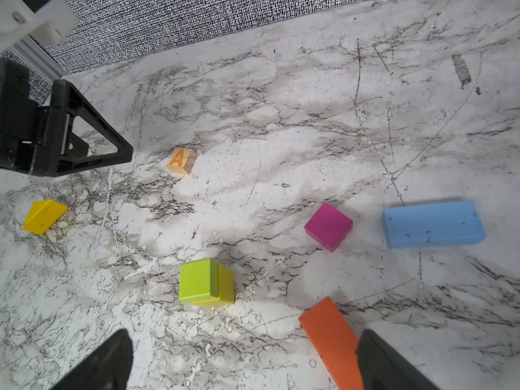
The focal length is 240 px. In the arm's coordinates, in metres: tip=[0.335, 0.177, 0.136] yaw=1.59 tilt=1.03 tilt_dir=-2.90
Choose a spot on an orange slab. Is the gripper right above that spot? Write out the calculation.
Orange slab: at (331, 347)
Where the gripper would land: (296, 348)
Gap right in the picture ≈ 0.028 m
Gap up in the picture ≈ -0.001 m
Picture right, in the arm's axes = (cos(yaw), sin(yaw)) = (cos(1.59), sin(1.59)) = (-0.019, 1.000)
Picture up, in the arm's axes = (-sin(yaw), cos(yaw)) = (-1.000, -0.019)
Move = gap right × picture right + gap up × picture up = 0.028 × (-0.019, 1.000) + (-0.001) × (-1.000, -0.019) = (0.000, 0.028) m
Goal = tip + move = (0.335, 0.177) + (0.000, 0.028) = (0.335, 0.205) m
Length of the move = √(0.000² + 0.028²) = 0.028 m
Lined up (within 0.02 m)? 0.028 ≥ 0.02, so no
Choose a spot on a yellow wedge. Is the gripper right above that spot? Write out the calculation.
Yellow wedge: at (42, 216)
Where the gripper would land: (296, 348)
Gap right in the picture ≈ -0.362 m
Gap up in the picture ≈ 0.169 m
Picture right, in the arm's axes = (cos(yaw), sin(yaw)) = (cos(1.59), sin(1.59)) = (-0.019, 1.000)
Picture up, in the arm's axes = (-sin(yaw), cos(yaw)) = (-1.000, -0.019)
Move = gap right × picture right + gap up × picture up = -0.362 × (-0.019, 1.000) + 0.169 × (-1.000, -0.019) = (-0.162, -0.365) m
Goal = tip + move = (0.335, 0.177) + (-0.162, -0.365) = (0.173, -0.188) m
Length of the move = √((-0.162)² + (-0.365)²) = 0.399 m
Lined up (within 0.02 m)? 0.399 ≥ 0.02, so no
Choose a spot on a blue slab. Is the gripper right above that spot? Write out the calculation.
Blue slab: at (434, 223)
Where the gripper would land: (296, 348)
Gap right in the picture ≈ 0.116 m
Gap up in the picture ≈ 0.076 m
Picture right, in the arm's axes = (cos(yaw), sin(yaw)) = (cos(1.59), sin(1.59)) = (-0.019, 1.000)
Picture up, in the arm's axes = (-sin(yaw), cos(yaw)) = (-1.000, -0.019)
Move = gap right × picture right + gap up × picture up = 0.116 × (-0.019, 1.000) + 0.076 × (-1.000, -0.019) = (-0.078, 0.115) m
Goal = tip + move = (0.335, 0.177) + (-0.078, 0.115) = (0.257, 0.292) m
Length of the move = √((-0.078)² + 0.115²) = 0.139 m
Lined up (within 0.02 m)? 0.139 ≥ 0.02, so no
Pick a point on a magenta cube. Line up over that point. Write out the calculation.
Magenta cube: at (328, 225)
Where the gripper would land: (296, 348)
Gap right in the picture ≈ 0.041 m
Gap up in the picture ≈ 0.088 m
Picture right, in the arm's axes = (cos(yaw), sin(yaw)) = (cos(1.59), sin(1.59)) = (-0.019, 1.000)
Picture up, in the arm's axes = (-sin(yaw), cos(yaw)) = (-1.000, -0.019)
Move = gap right × picture right + gap up × picture up = 0.041 × (-0.019, 1.000) + 0.088 × (-1.000, -0.019) = (-0.089, 0.039) m
Goal = tip + move = (0.335, 0.177) + (-0.089, 0.039) = (0.246, 0.216) m
Length of the move = √((-0.089)² + 0.039²) = 0.097 m
Lined up already (within 0.02 m)? 0.097 ≥ 0.02, so no
